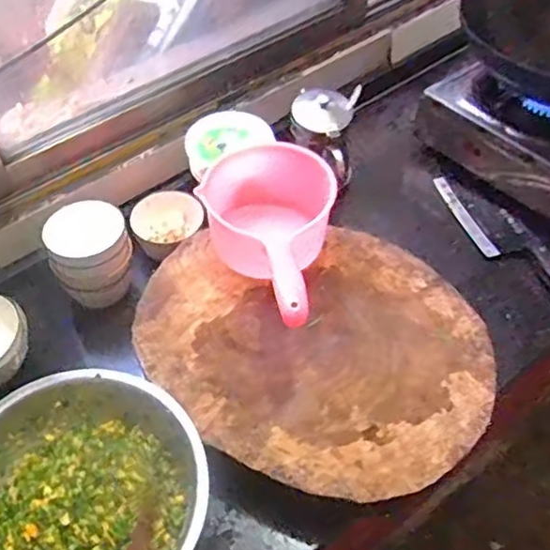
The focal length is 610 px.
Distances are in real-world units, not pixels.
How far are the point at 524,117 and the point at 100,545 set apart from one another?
80.5 cm

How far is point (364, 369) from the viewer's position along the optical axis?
70.6 centimetres

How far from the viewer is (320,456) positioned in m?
0.637

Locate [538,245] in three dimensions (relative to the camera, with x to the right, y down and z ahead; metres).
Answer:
(0.362, -0.040, 0.909)

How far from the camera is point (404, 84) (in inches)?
41.93

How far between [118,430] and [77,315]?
18.4 centimetres

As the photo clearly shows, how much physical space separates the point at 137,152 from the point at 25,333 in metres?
0.319

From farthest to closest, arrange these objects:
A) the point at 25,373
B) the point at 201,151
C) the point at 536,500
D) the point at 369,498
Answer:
the point at 536,500, the point at 201,151, the point at 25,373, the point at 369,498

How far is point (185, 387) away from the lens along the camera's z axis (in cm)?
68.5

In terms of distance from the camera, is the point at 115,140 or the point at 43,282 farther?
the point at 115,140

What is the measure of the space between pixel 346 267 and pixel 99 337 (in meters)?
0.345

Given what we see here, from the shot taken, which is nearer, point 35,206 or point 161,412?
point 161,412

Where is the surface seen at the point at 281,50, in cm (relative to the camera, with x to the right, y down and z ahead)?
(0.5, -35.7, 99.2)

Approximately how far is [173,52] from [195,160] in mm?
287

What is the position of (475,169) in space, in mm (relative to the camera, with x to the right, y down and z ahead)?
(301, -161, 989)

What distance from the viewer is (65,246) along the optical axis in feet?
2.503

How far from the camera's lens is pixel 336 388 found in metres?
0.694

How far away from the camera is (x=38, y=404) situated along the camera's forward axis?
0.698 meters

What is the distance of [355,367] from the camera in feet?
2.319

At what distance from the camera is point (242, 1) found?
1087mm

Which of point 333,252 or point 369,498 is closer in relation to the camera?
point 369,498

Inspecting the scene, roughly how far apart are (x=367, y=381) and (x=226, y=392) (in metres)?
0.157

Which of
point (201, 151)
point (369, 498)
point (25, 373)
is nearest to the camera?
point (369, 498)
